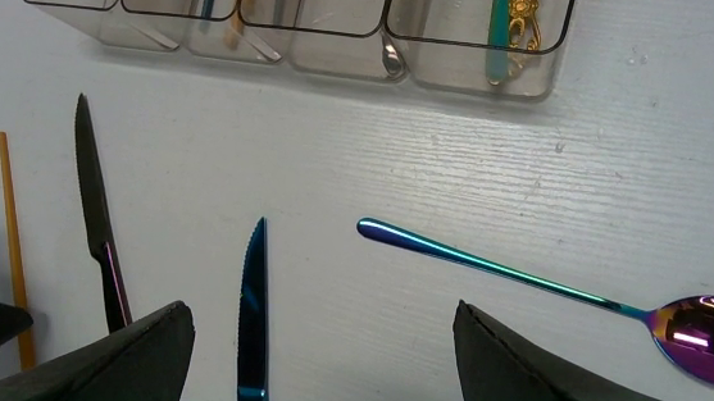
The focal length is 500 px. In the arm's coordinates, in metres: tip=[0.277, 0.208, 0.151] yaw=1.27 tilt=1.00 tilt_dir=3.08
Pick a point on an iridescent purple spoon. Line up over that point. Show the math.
Iridescent purple spoon: pixel (704, 332)
Spot straight below the gripper: (416, 307)
Gap right in the image ~ 0.131 m
Gap up in the image ~ -0.007 m
Image right, in the arm's axes = (cos(yaw), sin(yaw)) = (cos(1.27), sin(1.27)) = (0.296, 0.955)
Image up, in the arm's axes = (-sin(yaw), cos(yaw)) = (-0.955, 0.296)
Move = gap right * image right + gap up * image up = 0.131 * (0.296, 0.955) + (-0.007) * (-0.955, 0.296) = (0.045, 0.123) m
Target = tip + move = (0.277, 0.208) + (0.045, 0.123) = (0.322, 0.331) m
Distance to move = sqrt(0.045**2 + 0.123**2) = 0.131 m
Lined up before the move (within 0.02 m)? 0.131 >= 0.02, so no
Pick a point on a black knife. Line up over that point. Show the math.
Black knife: pixel (91, 182)
Spot straight below the gripper: (416, 307)
Gap right in the image ~ -0.229 m
Gap up in the image ~ 0.084 m
Image right, in the arm's axes = (cos(yaw), sin(yaw)) = (cos(1.27), sin(1.27)) = (0.296, 0.955)
Image up, in the arm's axes = (-sin(yaw), cos(yaw)) = (-0.955, 0.296)
Move = gap right * image right + gap up * image up = -0.229 * (0.296, 0.955) + 0.084 * (-0.955, 0.296) = (-0.148, -0.194) m
Target = tip + move = (0.277, 0.208) + (-0.148, -0.194) = (0.129, 0.014) m
Distance to move = sqrt((-0.148)**2 + (-0.194)**2) = 0.244 m
Lined up before the move (within 0.02 m)? 0.244 >= 0.02, so no
